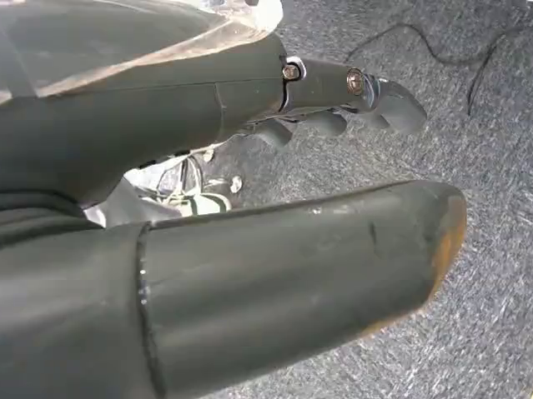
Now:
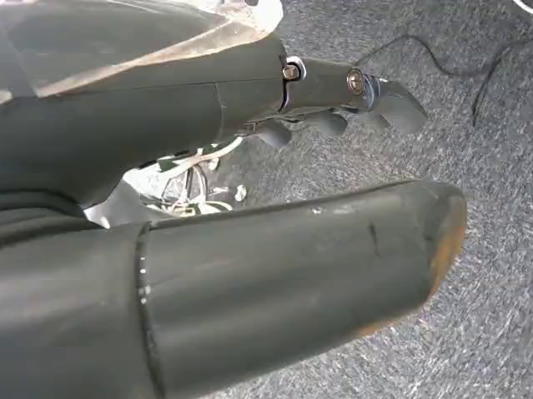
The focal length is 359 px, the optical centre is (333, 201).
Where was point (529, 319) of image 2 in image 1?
[523, 305]
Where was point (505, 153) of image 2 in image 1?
[500, 142]
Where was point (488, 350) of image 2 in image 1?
[483, 336]
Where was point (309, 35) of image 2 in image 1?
[302, 24]
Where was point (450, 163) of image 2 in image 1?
[445, 152]
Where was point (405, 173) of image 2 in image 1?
[401, 163]
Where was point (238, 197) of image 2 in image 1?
[233, 189]
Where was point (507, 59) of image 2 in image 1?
[502, 47]
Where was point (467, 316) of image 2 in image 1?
[463, 304]
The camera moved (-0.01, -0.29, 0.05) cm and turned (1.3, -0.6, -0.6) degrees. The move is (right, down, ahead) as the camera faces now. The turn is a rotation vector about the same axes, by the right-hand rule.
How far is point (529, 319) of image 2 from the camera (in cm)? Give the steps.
Match in image 1: (523, 305)
Lens distortion: small
With the camera's turn undone = (523, 305) rotated by (-1.3, 0.6, 0.6) degrees = (528, 317)
Parallax in y = 317 - 319 = -2 px, too small to triangulate
Depth by eye ≈ 56.8 cm
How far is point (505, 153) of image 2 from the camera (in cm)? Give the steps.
Match in image 1: (500, 142)
Lens distortion: small
With the camera's turn undone = (500, 142) rotated by (-1.3, 0.6, 0.6) degrees = (505, 152)
Parallax in y = 152 - 153 = -1 px, too small to triangulate
Depth by eye ≈ 65.2 cm
